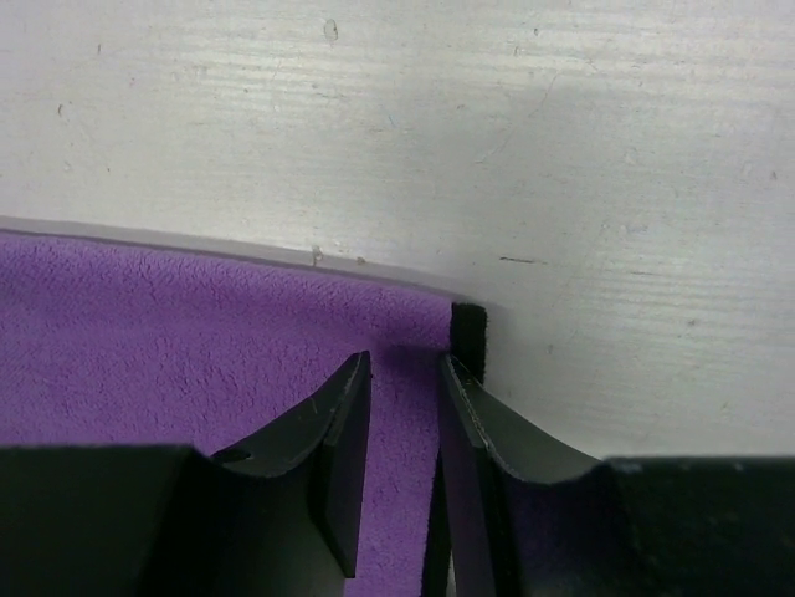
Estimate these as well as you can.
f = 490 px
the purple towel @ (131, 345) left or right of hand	Left
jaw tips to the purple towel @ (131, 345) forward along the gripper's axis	23 millimeters
